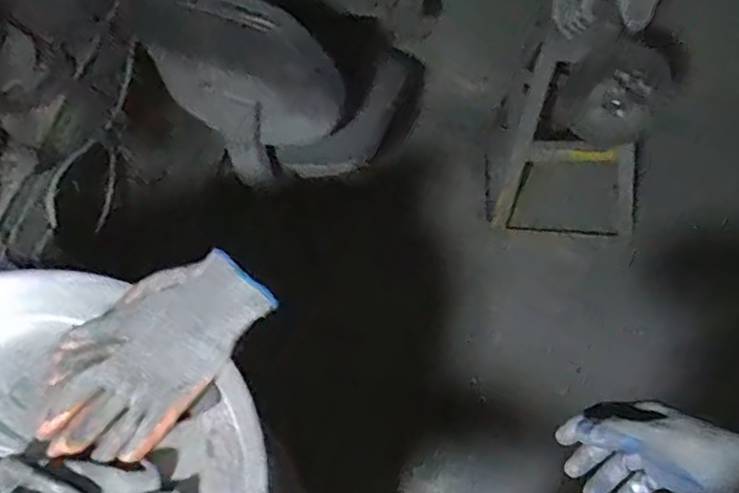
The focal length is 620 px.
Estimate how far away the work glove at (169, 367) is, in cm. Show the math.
Endpoints: (228, 255), (50, 457)
Actual span ≈ 25.2 cm
Span in pixels = √((228 − 50)² + (457 − 255)²) = 269 px
Distance from the camera = focal length × actual span / span in pixels = 620 × 25.2 / 269 = 58.1 cm
